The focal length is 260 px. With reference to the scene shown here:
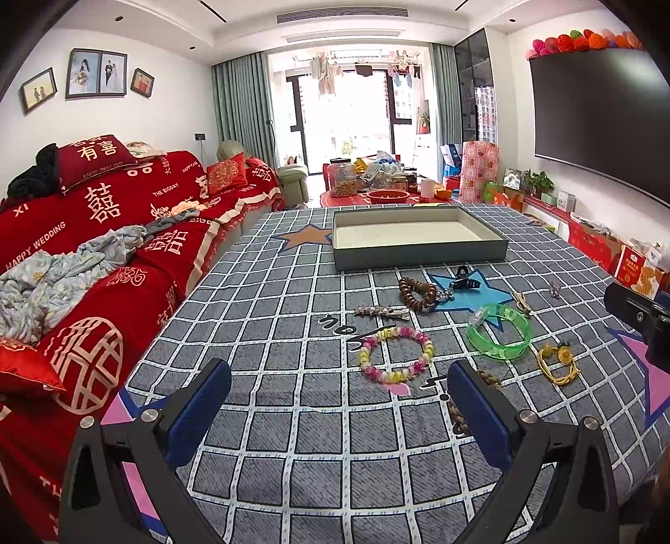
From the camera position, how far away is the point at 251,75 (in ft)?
8.136

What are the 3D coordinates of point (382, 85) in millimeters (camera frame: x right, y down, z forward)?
(787, -3592, 3560)

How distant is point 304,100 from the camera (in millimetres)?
3812

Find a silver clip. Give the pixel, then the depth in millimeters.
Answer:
[381, 311], 277 millimeters

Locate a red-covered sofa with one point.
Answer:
(96, 226)

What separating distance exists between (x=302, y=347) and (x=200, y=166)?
250.3cm

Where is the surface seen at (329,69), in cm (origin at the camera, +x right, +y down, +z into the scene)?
(-13.7, -356.7, 313.3)

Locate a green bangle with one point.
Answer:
(498, 332)

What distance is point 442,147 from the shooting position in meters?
2.855

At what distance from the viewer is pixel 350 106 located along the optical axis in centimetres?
382.5

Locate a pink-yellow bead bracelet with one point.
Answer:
(395, 355)

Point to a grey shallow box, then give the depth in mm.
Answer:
[418,251], 359 mm

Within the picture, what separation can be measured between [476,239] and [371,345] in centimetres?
34.6

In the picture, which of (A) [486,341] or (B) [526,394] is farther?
(A) [486,341]

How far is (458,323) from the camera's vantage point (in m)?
0.256

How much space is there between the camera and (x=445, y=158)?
2891 millimetres

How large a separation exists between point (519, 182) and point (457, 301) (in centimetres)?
275.3

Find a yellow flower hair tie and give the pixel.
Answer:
(559, 362)

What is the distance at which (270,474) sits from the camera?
5.39 inches

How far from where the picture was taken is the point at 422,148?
405.0cm

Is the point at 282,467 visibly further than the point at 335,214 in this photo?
No

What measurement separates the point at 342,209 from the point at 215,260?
82.0 centimetres

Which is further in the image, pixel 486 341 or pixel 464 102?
pixel 464 102
